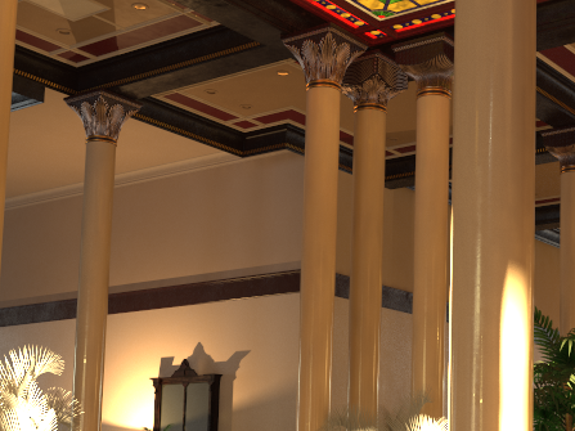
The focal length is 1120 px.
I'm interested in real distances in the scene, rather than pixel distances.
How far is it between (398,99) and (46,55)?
14.2ft

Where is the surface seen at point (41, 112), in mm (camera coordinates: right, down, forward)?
(-3336, -1365, 16133)

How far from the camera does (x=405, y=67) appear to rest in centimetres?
1203

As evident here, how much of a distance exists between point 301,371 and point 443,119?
3.02m

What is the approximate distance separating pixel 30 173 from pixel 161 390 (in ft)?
14.6

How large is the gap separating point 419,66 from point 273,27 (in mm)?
1564

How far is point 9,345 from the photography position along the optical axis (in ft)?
66.2

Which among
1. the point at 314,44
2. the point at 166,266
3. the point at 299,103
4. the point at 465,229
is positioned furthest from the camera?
the point at 166,266

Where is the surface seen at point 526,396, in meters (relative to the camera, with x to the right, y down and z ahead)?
(0.98, 0.73, 4.39)

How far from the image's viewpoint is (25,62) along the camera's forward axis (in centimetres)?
1362

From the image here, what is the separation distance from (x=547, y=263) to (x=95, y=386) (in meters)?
11.3

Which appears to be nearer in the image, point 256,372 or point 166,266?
point 256,372

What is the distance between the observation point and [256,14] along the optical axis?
11610 mm

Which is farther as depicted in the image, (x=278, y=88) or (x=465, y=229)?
(x=278, y=88)

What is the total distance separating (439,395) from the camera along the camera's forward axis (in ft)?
36.5

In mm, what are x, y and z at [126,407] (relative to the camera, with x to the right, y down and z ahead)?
(-2491, 3064, 17962)

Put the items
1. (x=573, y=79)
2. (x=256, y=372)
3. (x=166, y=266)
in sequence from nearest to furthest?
(x=573, y=79) → (x=256, y=372) → (x=166, y=266)

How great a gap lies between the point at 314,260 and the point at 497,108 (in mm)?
6814

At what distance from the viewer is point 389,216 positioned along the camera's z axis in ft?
57.9

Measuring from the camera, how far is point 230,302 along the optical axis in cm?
1695

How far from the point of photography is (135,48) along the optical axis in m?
13.3

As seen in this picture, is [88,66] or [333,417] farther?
[88,66]

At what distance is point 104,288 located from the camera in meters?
13.6
